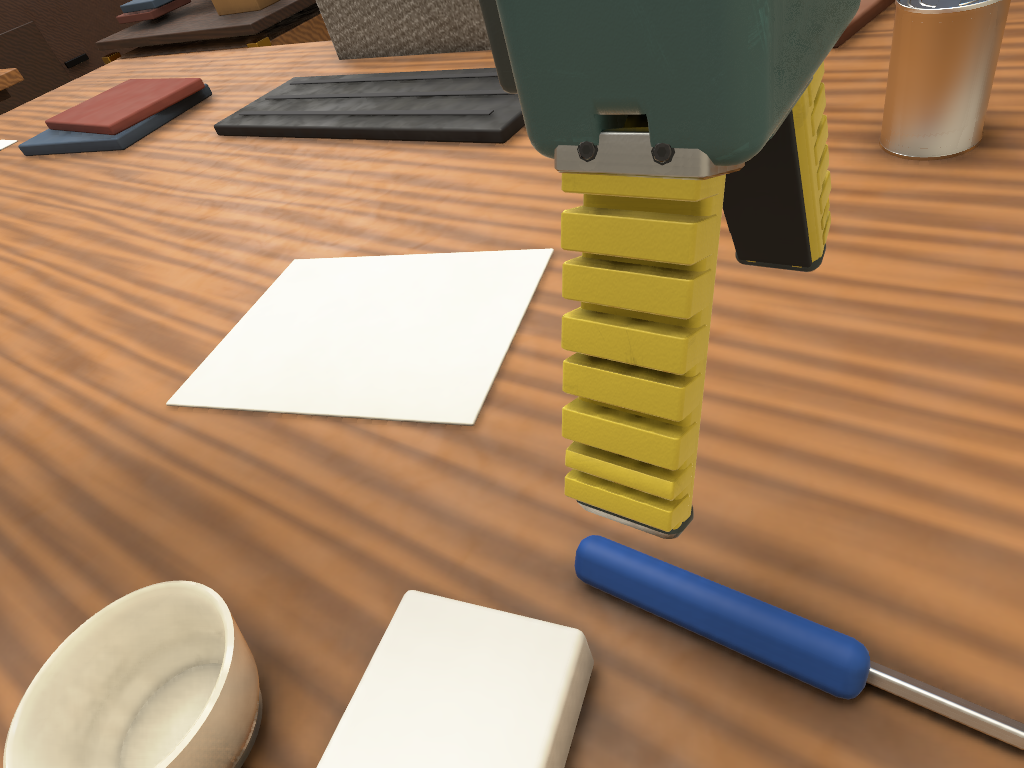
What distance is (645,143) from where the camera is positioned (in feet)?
0.430

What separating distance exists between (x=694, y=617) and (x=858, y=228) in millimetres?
333

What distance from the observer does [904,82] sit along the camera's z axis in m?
0.504

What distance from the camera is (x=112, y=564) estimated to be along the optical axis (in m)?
0.422

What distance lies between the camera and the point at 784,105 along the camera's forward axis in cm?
12.7

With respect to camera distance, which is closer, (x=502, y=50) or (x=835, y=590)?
(x=502, y=50)

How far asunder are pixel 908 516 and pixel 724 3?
28.6 centimetres

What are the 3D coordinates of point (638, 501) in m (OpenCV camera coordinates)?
(0.031, 0.029, 0.165)

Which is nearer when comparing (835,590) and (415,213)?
(835,590)

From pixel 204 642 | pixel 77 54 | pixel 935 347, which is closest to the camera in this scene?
pixel 204 642

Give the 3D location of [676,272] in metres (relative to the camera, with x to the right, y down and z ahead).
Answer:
(0.035, -0.023, 0.142)

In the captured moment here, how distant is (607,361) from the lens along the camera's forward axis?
0.530 ft

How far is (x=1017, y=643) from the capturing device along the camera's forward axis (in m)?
0.266

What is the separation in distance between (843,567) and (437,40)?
1.022 m

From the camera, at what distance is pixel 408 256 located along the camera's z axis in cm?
61.2

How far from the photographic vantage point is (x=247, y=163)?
3.016 feet

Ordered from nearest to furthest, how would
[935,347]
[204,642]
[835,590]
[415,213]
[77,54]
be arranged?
[835,590], [204,642], [935,347], [415,213], [77,54]

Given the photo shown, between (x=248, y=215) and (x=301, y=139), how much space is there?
0.693 feet

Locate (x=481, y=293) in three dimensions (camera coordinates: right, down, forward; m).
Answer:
(-0.024, -0.072, 0.538)

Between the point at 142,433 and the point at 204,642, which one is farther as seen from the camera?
the point at 142,433

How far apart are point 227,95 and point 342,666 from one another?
46.82 inches

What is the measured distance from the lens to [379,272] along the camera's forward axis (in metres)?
0.603

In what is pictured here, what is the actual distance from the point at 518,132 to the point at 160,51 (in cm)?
271.3
